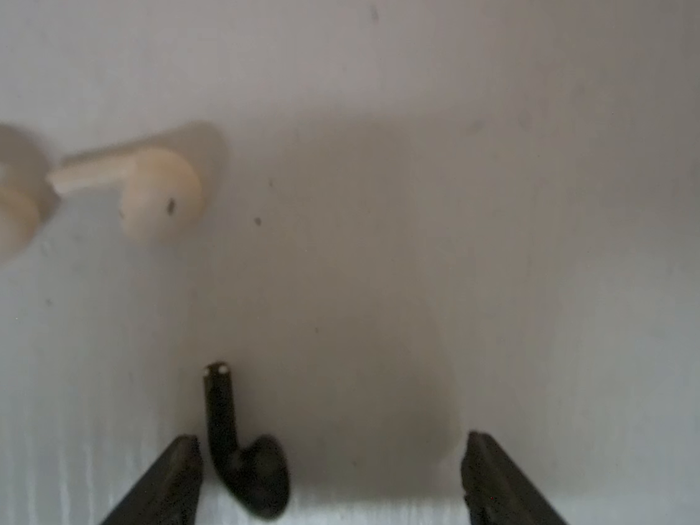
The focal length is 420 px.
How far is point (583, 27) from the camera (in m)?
0.097
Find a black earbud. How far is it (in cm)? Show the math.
Position in the image: (252, 469)
Edge pixels: (205, 393), (283, 511)
Size in pixels = sqrt((283 - 205)^2 + (511 - 393)^2) = 141 px
Real size ≈ 3.3 cm
Depth = focal length * real size / size in pixels = 420 * 3.3 / 141 = 9.8 cm
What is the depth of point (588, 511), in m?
0.108
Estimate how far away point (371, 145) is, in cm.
9.5
